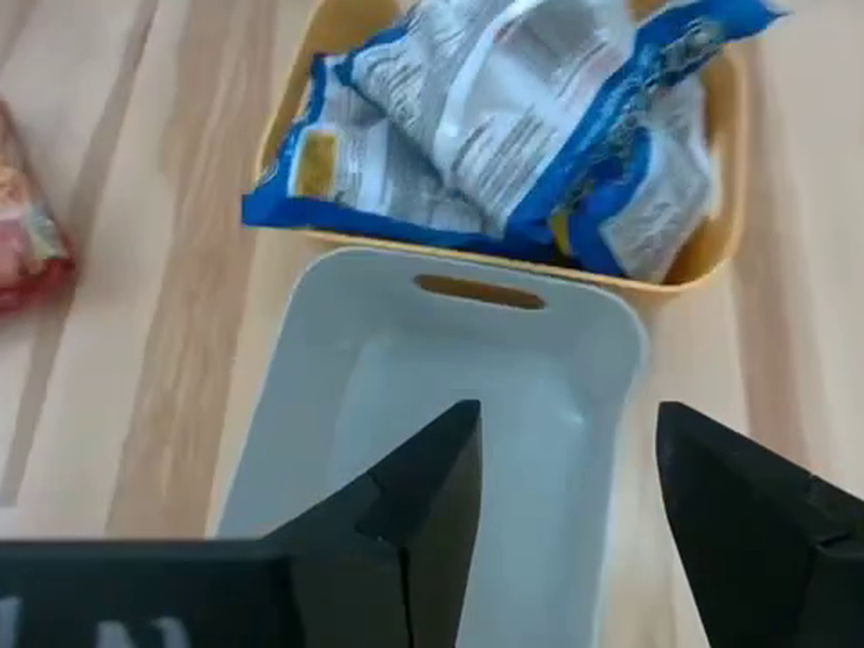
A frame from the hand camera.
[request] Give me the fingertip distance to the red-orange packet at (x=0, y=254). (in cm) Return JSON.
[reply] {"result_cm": 33}
